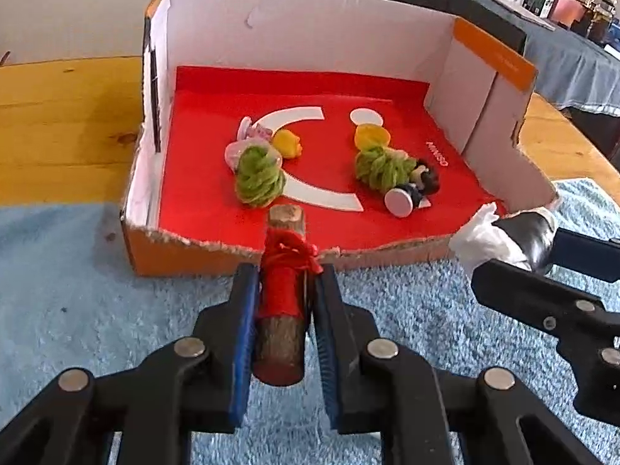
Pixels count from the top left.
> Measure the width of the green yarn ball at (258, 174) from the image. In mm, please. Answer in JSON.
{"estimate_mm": 30}
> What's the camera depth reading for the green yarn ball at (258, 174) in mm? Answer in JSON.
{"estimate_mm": 232}
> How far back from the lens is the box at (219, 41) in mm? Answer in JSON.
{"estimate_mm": 324}
